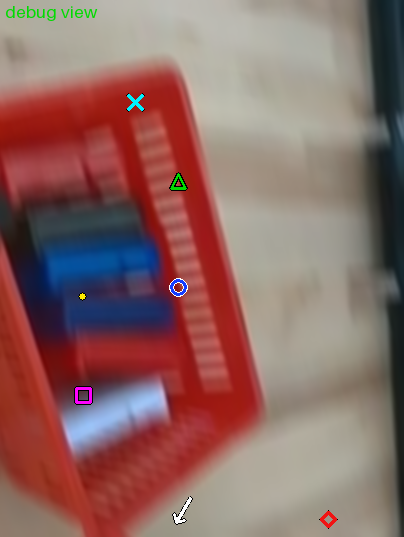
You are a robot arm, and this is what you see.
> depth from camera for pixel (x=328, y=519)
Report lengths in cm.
About 48.2 centimetres
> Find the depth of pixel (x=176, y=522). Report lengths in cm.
About 36.5 centimetres
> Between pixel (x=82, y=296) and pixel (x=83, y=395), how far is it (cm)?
About 4.2 centimetres
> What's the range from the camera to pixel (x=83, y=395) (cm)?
About 29.3 centimetres
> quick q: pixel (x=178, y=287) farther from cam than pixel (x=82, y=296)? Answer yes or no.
Yes
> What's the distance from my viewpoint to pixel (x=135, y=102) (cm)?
About 30.5 centimetres
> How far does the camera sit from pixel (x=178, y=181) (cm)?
About 31.2 centimetres
